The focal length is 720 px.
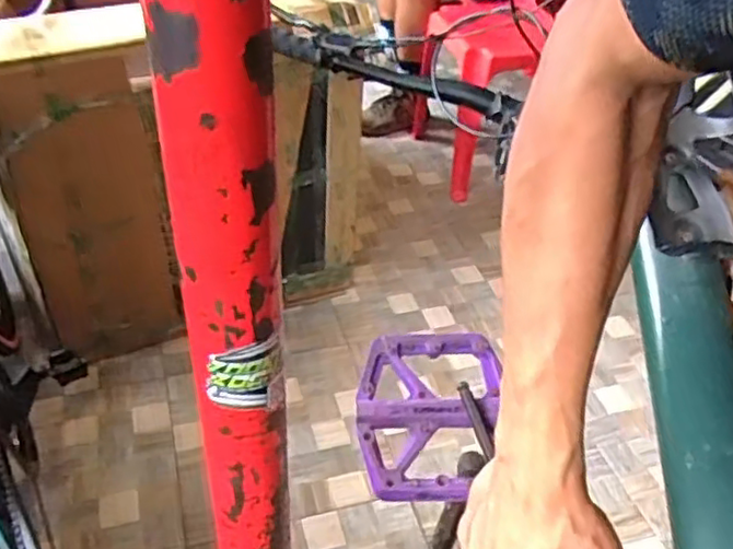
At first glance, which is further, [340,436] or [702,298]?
[340,436]

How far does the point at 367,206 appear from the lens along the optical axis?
2.019 metres

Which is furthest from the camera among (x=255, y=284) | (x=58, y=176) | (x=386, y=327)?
(x=386, y=327)

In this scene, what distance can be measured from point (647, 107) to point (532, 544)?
0.235 meters

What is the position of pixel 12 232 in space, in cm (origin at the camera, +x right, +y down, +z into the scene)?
(-64.6, -7.7, 130.8)

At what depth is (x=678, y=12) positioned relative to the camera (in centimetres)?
26.9

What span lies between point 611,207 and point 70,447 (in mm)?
1260

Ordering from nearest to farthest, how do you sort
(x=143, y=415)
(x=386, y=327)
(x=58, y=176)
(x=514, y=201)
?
1. (x=514, y=201)
2. (x=58, y=176)
3. (x=143, y=415)
4. (x=386, y=327)

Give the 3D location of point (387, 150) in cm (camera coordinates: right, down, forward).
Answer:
(6.9, -39.9, 230.1)

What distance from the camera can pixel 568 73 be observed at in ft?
1.143

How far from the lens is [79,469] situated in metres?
1.321

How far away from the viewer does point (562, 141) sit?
0.354 metres

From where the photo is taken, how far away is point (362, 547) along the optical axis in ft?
3.994

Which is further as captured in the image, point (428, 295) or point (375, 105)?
point (375, 105)

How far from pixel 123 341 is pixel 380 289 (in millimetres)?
611

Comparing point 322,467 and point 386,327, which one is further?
point 386,327

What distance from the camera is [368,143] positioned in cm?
228.3

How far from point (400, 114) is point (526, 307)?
7.018ft

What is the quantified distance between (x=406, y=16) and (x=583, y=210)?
203.8cm

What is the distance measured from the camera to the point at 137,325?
152.3cm

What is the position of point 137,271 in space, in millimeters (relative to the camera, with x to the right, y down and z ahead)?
(-468, -6, 1464)

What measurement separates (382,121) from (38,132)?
4.572ft

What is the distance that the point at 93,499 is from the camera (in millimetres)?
1275
